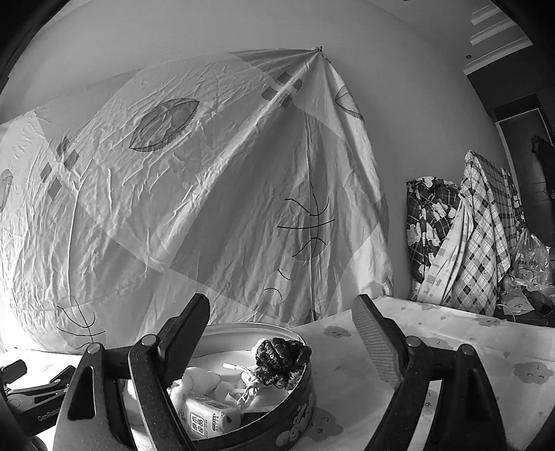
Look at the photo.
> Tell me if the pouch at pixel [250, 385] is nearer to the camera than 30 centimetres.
yes
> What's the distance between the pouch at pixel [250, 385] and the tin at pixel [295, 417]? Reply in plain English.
Somewhere around 5.6 centimetres.
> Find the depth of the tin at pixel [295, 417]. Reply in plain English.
Approximately 14.4 centimetres.
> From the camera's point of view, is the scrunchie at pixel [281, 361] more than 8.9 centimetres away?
yes
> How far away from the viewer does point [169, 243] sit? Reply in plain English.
It's 34.7 centimetres away.
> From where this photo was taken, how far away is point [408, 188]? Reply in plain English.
It's roughly 57.8 centimetres from the lens.
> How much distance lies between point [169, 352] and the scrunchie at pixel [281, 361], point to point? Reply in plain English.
It's about 14.9 centimetres.
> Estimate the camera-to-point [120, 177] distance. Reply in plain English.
Point [120, 177] sits about 30.8 centimetres away.
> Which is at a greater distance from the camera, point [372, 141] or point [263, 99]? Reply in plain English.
Probably point [372, 141].
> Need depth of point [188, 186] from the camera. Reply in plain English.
36.2 centimetres from the camera.
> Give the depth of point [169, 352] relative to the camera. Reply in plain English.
The camera is 6.6 centimetres from point [169, 352].
